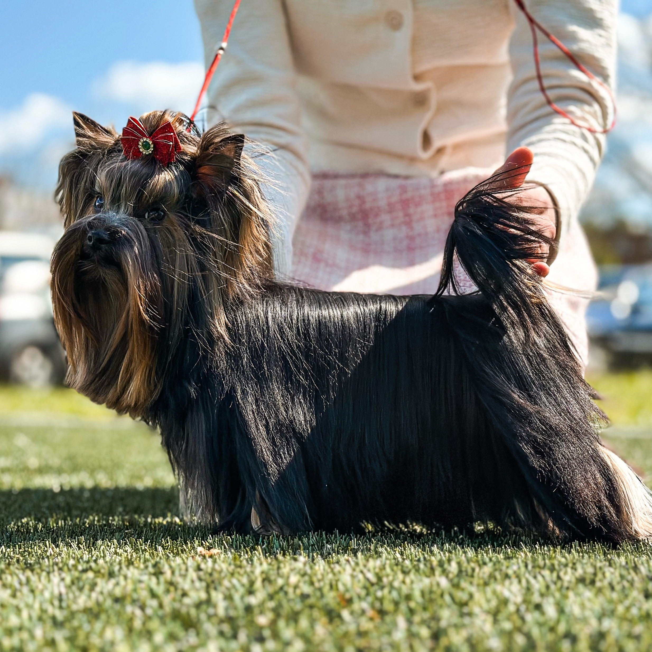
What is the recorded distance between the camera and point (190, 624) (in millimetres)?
1087

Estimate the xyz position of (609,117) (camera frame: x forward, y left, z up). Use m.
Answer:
(2.26, -0.83, 0.61)

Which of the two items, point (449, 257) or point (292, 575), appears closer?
point (292, 575)

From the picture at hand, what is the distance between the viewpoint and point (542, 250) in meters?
1.83

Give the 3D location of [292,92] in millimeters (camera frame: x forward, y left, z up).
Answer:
(2518, 107, 757)

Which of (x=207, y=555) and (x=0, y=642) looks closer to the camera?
(x=0, y=642)

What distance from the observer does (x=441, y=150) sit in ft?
9.05

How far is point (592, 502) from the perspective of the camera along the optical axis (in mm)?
1669

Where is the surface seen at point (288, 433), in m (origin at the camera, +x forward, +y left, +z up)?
(1.77, 0.08, -0.25)

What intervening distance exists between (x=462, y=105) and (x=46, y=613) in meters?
2.16

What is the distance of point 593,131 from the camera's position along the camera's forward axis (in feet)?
7.17

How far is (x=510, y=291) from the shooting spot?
174 centimetres

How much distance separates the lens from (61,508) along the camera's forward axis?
228cm

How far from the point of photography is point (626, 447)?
13.3ft

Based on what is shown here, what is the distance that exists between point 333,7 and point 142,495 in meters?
1.72

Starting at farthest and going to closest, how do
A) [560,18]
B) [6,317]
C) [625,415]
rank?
[6,317] > [625,415] > [560,18]

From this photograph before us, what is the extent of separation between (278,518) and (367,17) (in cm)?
160

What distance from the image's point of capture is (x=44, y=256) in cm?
1060

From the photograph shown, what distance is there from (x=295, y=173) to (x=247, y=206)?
57 centimetres

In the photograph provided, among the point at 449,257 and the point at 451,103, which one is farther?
the point at 451,103

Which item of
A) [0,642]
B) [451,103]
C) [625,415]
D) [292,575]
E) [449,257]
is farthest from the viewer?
[625,415]

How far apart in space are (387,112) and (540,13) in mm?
633

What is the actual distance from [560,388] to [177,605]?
99cm
